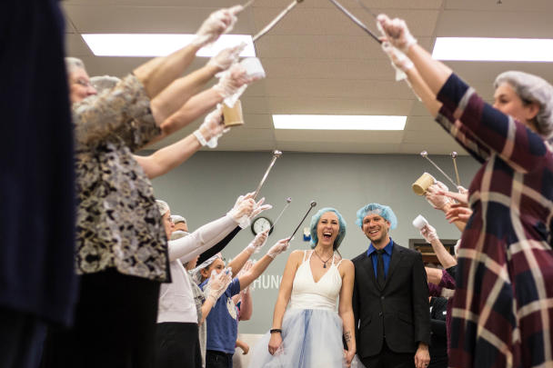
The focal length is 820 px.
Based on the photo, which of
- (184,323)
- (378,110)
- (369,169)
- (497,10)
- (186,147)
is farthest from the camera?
(369,169)

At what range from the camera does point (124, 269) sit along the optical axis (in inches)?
70.7

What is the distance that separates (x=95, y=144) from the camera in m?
1.86

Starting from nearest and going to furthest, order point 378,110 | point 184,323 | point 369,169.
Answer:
point 184,323
point 378,110
point 369,169

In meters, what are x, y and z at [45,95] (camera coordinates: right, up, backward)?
(-0.33, 0.13, -1.20)

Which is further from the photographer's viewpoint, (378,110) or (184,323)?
(378,110)

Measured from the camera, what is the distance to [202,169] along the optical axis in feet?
30.8

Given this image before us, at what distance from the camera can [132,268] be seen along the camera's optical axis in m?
1.81

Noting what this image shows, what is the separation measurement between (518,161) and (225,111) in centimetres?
85

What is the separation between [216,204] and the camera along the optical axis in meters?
9.28

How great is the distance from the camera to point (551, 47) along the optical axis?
6101mm

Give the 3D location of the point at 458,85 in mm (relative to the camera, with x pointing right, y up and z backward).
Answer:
(454, 245, -2023)

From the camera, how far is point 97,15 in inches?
229

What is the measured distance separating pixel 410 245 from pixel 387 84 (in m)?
2.81

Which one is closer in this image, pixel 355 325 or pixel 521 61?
pixel 355 325

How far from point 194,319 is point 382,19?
203 cm

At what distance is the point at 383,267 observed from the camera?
4532mm

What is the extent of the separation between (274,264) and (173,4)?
13.6 feet

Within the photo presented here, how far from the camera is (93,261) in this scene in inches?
71.0

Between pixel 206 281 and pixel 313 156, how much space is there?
409 centimetres

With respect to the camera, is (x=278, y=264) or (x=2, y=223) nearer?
(x=2, y=223)

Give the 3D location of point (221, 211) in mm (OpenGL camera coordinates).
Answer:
(-618, -309, -9256)

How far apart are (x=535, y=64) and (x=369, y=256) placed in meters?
2.71
